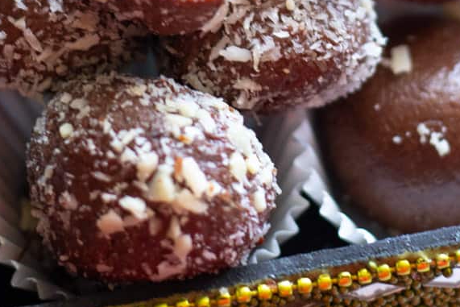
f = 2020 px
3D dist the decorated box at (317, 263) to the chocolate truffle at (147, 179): 2.3 cm
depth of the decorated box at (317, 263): 24.2 cm
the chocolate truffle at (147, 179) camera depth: 23.7 cm
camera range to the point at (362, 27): 25.4 cm
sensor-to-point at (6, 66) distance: 25.1 cm
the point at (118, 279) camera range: 24.2 cm
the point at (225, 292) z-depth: 24.0 cm
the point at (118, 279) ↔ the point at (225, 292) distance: 1.3 cm
